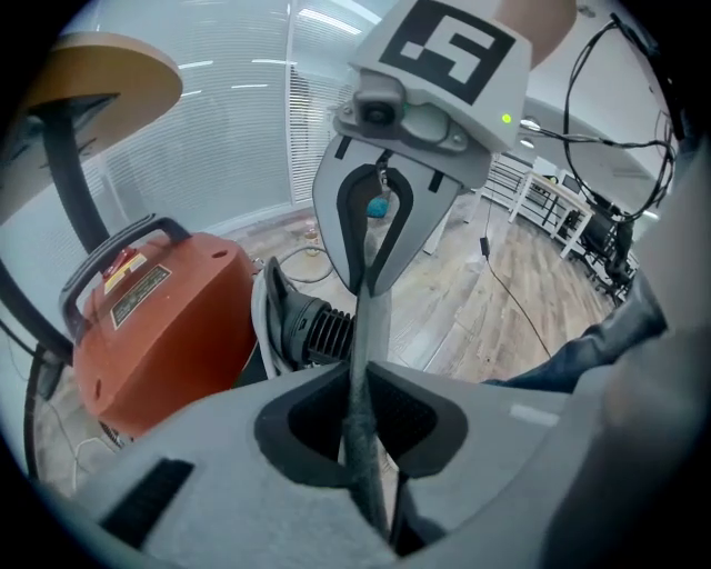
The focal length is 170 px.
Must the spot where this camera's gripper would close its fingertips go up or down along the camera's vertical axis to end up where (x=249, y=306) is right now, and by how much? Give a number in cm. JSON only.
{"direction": "up", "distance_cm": 3.3}

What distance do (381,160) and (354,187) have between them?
0.027 meters

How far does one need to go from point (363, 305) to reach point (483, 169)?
0.126 meters

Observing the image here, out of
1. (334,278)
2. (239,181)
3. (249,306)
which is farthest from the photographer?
(239,181)

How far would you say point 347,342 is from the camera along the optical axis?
4.98 inches

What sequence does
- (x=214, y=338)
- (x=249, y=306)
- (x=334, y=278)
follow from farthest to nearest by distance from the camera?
(x=334, y=278) → (x=249, y=306) → (x=214, y=338)

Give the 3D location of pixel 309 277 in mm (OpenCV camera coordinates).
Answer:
(-209, -13, 733)

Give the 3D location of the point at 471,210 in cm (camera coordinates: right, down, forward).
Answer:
(114.1, -68.9, 139.2)

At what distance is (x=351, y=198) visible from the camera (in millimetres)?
119

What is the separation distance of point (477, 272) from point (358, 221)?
3.317ft

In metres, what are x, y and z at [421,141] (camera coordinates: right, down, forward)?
(0.040, -0.084, 0.081)

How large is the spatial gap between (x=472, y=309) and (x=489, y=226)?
1.393m

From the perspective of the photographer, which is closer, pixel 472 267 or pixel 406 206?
pixel 406 206

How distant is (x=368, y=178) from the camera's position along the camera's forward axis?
11.4cm

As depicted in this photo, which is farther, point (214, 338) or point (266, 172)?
point (266, 172)

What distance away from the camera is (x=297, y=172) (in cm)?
106.4

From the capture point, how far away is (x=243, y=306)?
109 mm

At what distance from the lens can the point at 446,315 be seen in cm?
63.6

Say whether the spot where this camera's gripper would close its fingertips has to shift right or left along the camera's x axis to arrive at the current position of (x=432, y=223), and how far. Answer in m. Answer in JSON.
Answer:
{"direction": "right", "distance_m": 0.044}

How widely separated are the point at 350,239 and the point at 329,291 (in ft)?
1.903

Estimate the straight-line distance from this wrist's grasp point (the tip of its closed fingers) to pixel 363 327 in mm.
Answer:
22

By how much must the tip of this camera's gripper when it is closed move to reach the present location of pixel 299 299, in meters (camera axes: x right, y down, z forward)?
(-0.055, -0.037, 0.026)

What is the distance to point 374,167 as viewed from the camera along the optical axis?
100 mm

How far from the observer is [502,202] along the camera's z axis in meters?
2.142

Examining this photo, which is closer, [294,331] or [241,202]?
[294,331]

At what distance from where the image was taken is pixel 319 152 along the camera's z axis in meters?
1.067

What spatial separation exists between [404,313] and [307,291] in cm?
40.3
